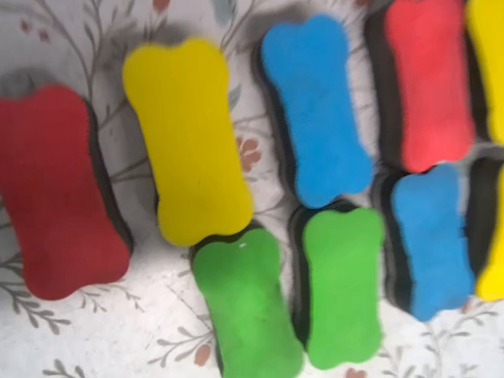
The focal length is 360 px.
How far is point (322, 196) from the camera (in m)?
0.156
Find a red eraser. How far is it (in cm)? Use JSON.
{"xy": [32, 137], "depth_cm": 12.1}
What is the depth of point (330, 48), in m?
0.144
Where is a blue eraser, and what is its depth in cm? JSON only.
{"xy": [305, 52], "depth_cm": 14.2}
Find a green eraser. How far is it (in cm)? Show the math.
Pixel: (233, 268)
Opposite edges: (213, 324), (285, 304)
Size in the image = √((285 - 213)² + (324 - 304)²) = 75 px
Actual size ≈ 3.2 cm
Depth = focal length × actual size / size in the image = 360 × 3.2 / 75 = 15.4 cm
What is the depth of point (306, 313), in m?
0.169
